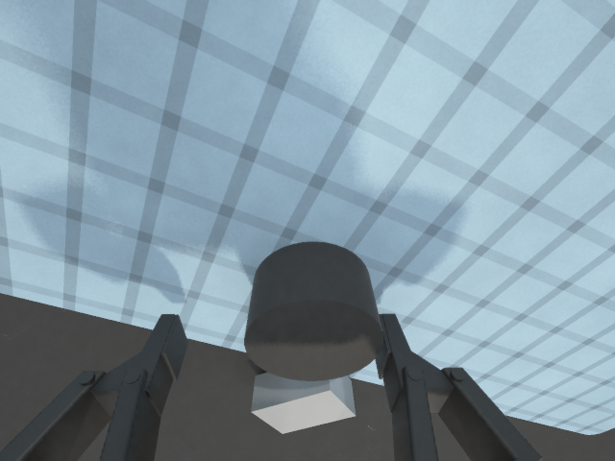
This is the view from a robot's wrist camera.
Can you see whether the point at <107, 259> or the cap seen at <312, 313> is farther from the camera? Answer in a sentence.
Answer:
For the point at <107, 259> versus the cap seen at <312, 313>, the deeper object is the point at <107, 259>.
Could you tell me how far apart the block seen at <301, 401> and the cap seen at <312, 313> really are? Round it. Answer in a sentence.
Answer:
The distance of the block seen at <301, 401> from the cap seen at <312, 313> is about 8 cm.
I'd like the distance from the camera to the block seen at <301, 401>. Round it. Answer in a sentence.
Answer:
The block seen at <301, 401> lies at roughly 17 cm from the camera.
